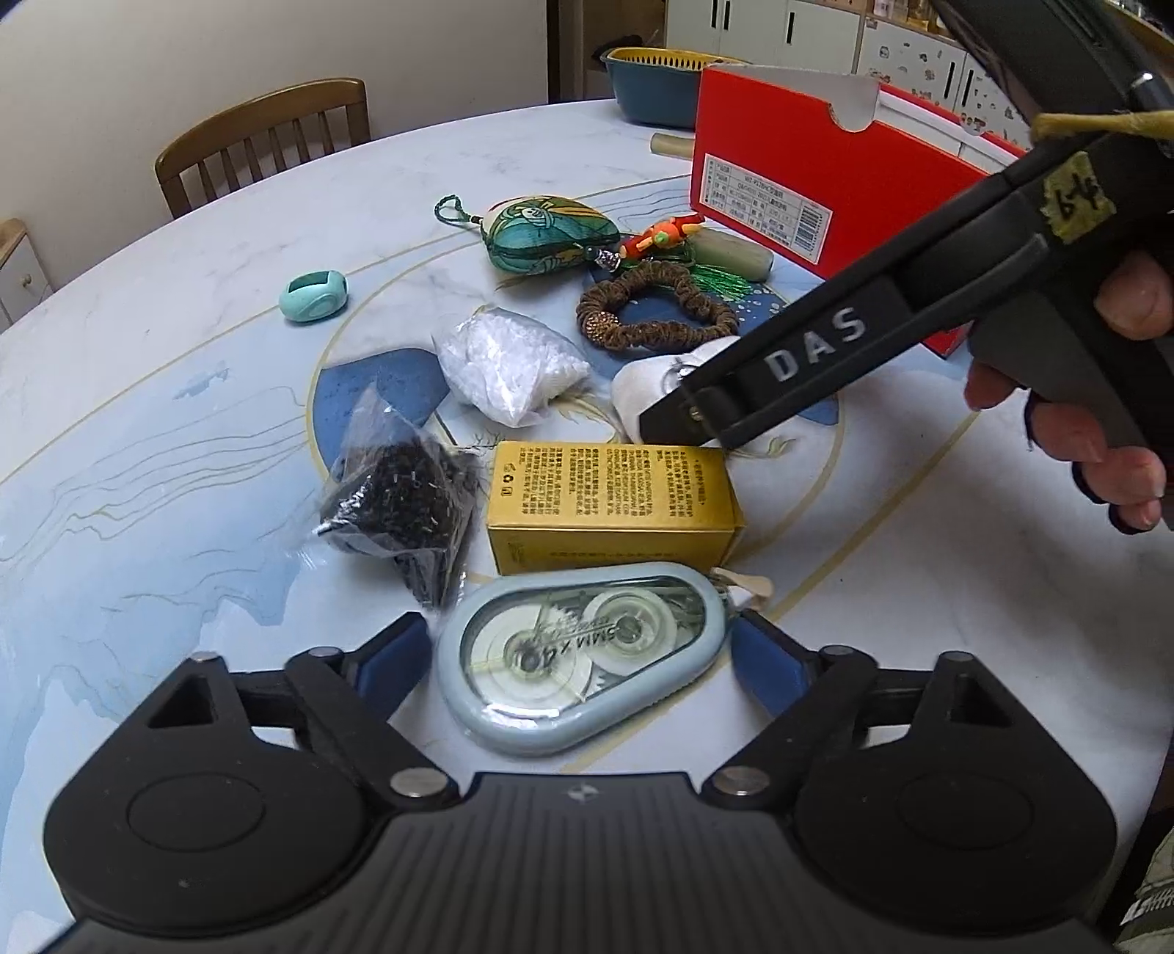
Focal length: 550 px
<question>Relative to the camera, where is the grey correction tape dispenser? Axes are x right, y down, z forward; units are cm.</question>
<answer>(-0.1, 4.5, 14.2)</answer>
